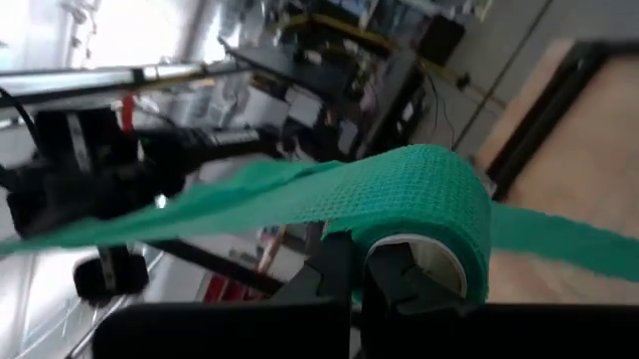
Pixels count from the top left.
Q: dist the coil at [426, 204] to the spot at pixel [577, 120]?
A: around 24.7 inches
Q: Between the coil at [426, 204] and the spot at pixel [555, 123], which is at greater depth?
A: the spot at pixel [555, 123]
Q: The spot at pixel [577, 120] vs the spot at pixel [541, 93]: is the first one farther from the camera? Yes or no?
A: no
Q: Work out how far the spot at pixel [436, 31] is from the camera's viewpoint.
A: around 141.6 inches
